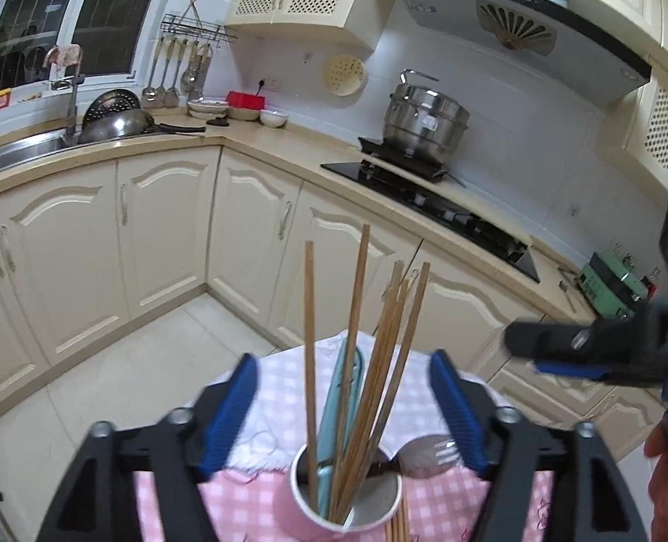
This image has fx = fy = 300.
Camera-to-pixel (426, 394) range in m? Answer in a sentence.
=> Seen from the camera, pixel (426, 394) lies at a depth of 0.377 m.
Pixel (190, 193) and pixel (345, 103): which of them is farther from the lens? Answer in a sentence.
=> Comparing pixel (345, 103) and pixel (190, 193), the more distant object is pixel (345, 103).
Tell me if pixel (539, 156) is beyond 0.42 m from the camera. Answer yes or no.
=> yes
How far away from the viewer does pixel (536, 215) sit in m? Answer in a sentence.
=> As far as I can tell, pixel (536, 215) is 1.040 m from the camera.
Give me the depth of pixel (280, 261). In m, please. Answer in a sentence.
=> Seen from the camera, pixel (280, 261) lies at a depth of 1.053 m.
Pixel (267, 278) — depth in m? Answer in a sentence.
=> The camera is separated from pixel (267, 278) by 1.120 m.
Using depth, how far is pixel (539, 156) from pixel (280, 261) in m? Answer in a sentence.
=> The real-world distance between pixel (539, 156) and pixel (280, 261) is approximately 1.141 m.
